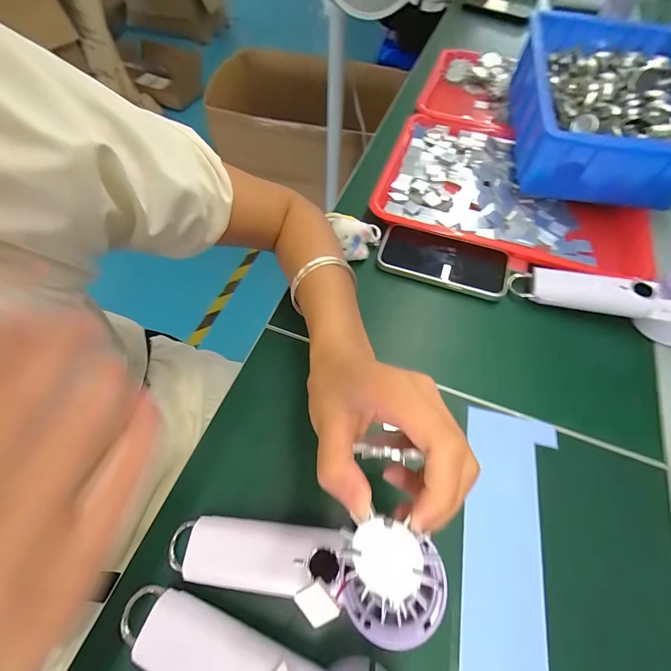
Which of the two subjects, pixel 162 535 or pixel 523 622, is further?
pixel 162 535

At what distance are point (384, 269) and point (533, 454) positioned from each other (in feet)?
0.788

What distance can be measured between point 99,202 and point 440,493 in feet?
0.711

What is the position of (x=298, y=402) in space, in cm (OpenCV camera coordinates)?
(-3.6, 6.5, 32.7)

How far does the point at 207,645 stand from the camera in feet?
0.689

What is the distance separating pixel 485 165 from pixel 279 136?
774mm

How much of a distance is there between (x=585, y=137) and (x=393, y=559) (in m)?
0.441

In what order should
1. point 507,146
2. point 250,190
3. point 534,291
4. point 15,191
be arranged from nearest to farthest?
point 15,191, point 250,190, point 534,291, point 507,146

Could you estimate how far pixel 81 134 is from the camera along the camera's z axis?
15.8 cm

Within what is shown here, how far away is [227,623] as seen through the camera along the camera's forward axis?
8.68 inches

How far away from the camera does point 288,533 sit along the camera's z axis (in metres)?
0.241

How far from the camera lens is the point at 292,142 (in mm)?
1028

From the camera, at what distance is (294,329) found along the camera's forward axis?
1.177ft

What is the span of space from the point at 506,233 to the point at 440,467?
370 millimetres

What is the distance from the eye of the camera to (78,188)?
160 mm

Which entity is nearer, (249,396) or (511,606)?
(511,606)

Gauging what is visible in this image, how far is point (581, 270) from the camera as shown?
0.373m

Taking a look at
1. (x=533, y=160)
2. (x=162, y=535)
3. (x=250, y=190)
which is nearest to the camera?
(x=162, y=535)

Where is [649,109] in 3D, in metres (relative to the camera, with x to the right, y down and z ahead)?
(0.399, -0.286, 0.426)

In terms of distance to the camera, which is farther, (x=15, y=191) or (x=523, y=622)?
(x=523, y=622)

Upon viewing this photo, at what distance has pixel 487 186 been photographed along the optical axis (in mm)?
461

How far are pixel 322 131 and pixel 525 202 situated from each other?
703 mm

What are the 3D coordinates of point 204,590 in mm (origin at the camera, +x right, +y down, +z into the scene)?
(-94, 182, 239)
